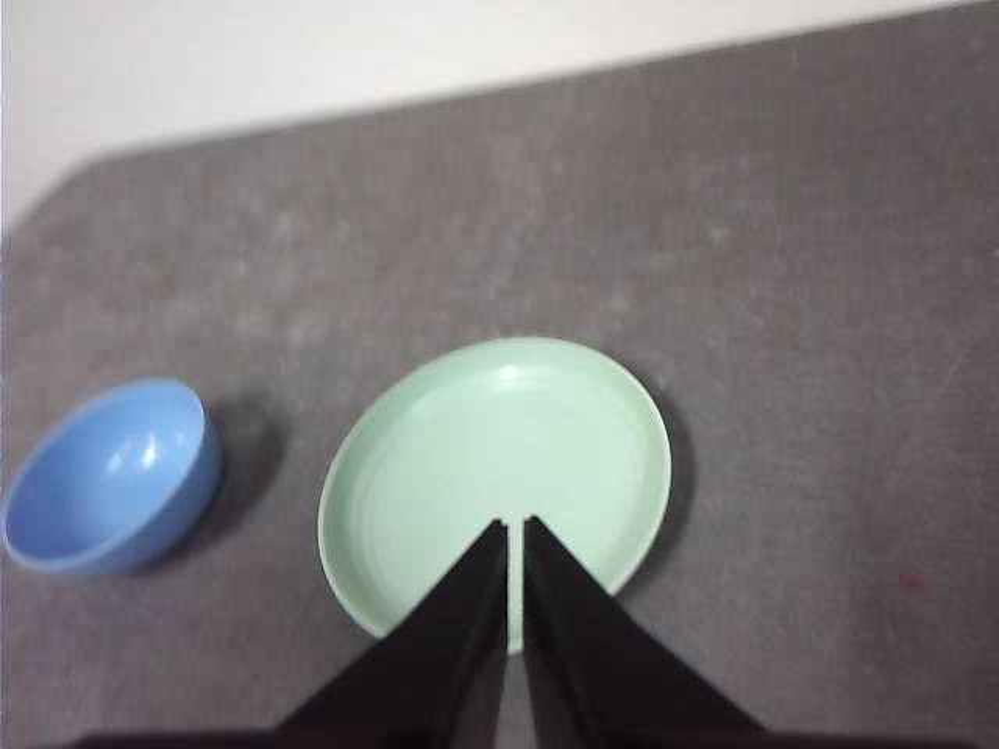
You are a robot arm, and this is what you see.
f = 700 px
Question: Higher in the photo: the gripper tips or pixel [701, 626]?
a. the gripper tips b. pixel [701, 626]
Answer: a

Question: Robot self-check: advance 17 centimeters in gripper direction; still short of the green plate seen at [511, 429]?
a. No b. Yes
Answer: b

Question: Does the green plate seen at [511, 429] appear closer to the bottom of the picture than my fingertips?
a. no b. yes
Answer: a

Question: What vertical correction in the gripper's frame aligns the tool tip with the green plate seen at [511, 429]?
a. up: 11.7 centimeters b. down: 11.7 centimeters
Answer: b

